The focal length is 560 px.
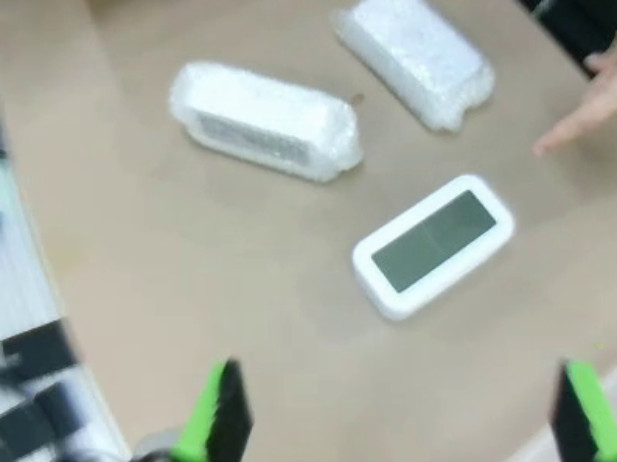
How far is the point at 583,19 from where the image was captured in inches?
23.03

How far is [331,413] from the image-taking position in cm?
45.8

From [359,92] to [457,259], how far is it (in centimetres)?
21.2

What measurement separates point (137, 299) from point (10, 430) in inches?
11.48

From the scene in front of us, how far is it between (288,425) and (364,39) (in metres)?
0.374

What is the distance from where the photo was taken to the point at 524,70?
56.2 centimetres

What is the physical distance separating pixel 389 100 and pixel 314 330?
243mm

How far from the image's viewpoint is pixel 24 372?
616 mm

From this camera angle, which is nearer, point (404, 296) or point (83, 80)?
point (404, 296)

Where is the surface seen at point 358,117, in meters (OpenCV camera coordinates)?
(0.049, -0.113, 0.551)

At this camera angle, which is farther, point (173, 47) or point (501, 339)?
point (173, 47)

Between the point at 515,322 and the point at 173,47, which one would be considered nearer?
the point at 515,322

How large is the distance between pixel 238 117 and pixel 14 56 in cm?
35.8

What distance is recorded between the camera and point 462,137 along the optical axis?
53.7cm

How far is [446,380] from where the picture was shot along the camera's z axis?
0.460 metres

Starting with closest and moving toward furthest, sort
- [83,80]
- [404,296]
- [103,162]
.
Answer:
1. [404,296]
2. [103,162]
3. [83,80]

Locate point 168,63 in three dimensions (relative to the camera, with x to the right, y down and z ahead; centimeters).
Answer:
(-15.7, -18.3, 59.0)

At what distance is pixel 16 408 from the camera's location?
1.974ft

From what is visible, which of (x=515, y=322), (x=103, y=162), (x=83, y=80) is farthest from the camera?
(x=83, y=80)

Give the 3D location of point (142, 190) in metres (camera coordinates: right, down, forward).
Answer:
(-0.165, -0.039, 0.539)

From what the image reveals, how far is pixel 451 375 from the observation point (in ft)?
1.511

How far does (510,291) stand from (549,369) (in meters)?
0.079

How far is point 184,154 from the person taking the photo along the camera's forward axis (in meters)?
0.549
